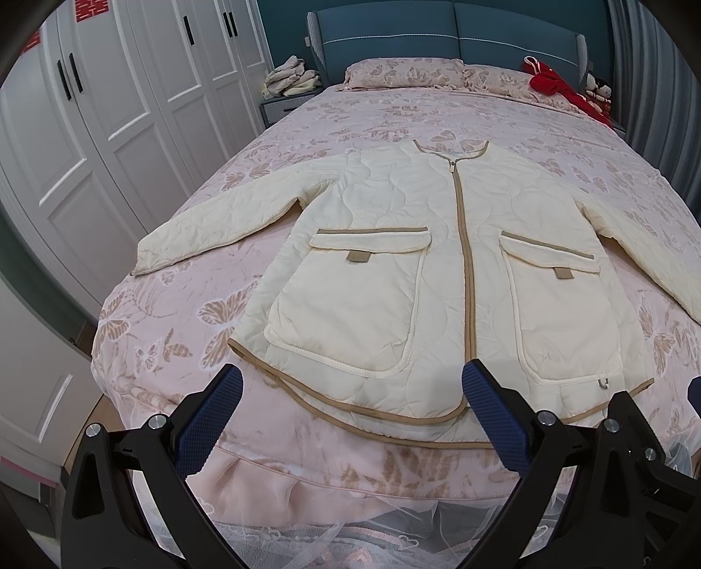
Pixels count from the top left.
**How far into the scene is the pink bed @ (175, 315), counting from the camera? (in cm)**
34.2cm, roughly.

**How far into the scene is the surface at (189, 193), counting from the camera? (in cm)**
118.3cm, roughly.

**How far into the scene is the cream quilted jacket @ (394, 244), counting from the camera? (in cm)**
34.0cm, roughly.

